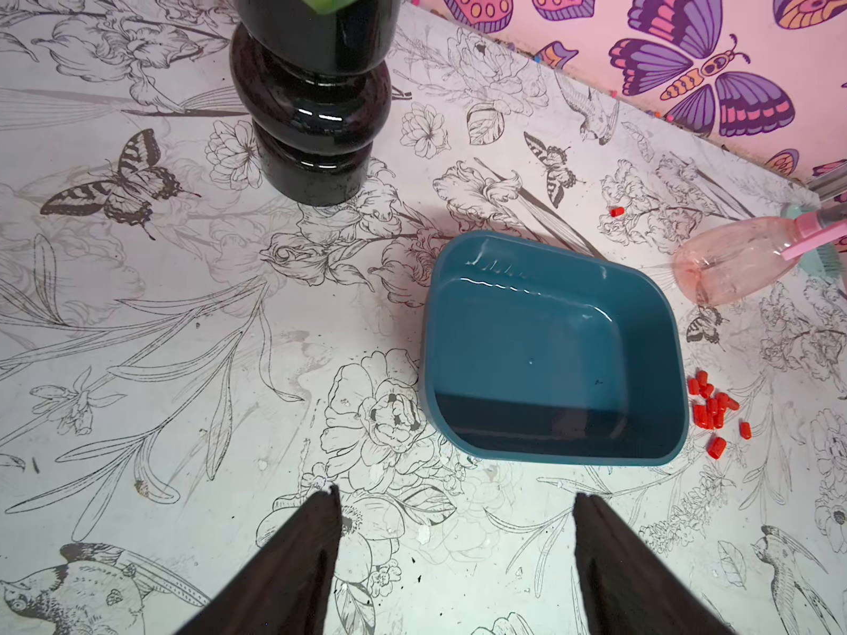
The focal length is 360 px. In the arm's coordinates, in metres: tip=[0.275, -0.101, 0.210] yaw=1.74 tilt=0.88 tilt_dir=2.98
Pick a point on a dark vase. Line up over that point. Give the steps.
Dark vase: pixel (312, 80)
Spot straight below the gripper: (361, 472)
Gap right in the image ~ -0.061 m
Gap up in the image ~ 0.211 m
Image right, in the arm's axes = (cos(yaw), sin(yaw)) = (cos(1.74), sin(1.74)) = (-0.168, 0.986)
Image up, in the arm's axes = (-sin(yaw), cos(yaw)) = (-0.986, -0.168)
Move = gap right * image right + gap up * image up = -0.061 * (-0.168, 0.986) + 0.211 * (-0.986, -0.168) = (-0.198, -0.096) m
Goal = tip + move = (0.275, -0.101) + (-0.198, -0.096) = (0.077, -0.197) m
Length of the move = sqrt((-0.198)**2 + (-0.096)**2) = 0.220 m
Lined up to begin with (within 0.02 m)? 0.220 >= 0.02, so no
